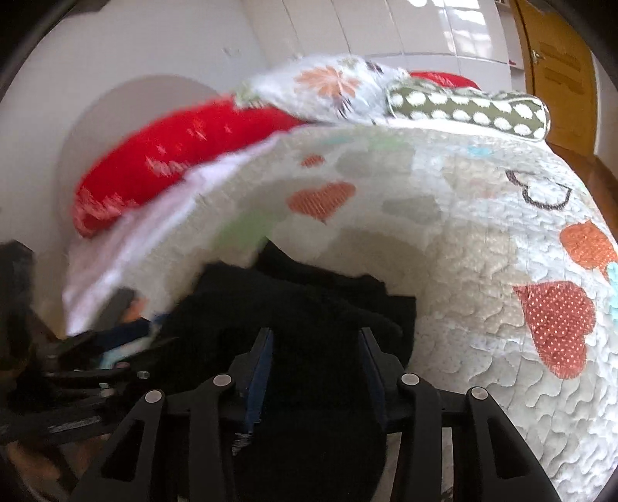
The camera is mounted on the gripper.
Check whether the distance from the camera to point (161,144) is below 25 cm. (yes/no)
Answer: No.
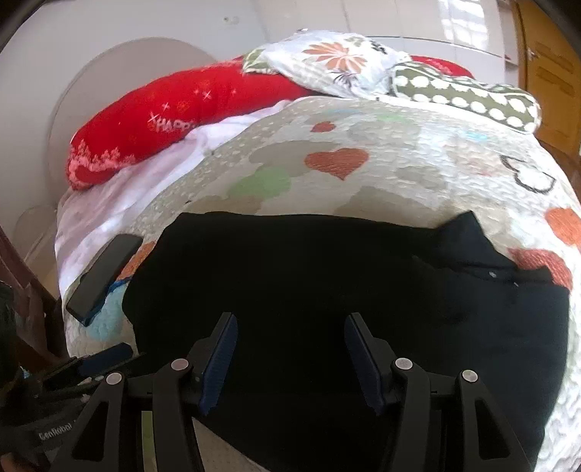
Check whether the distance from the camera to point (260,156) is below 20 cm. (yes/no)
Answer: No.
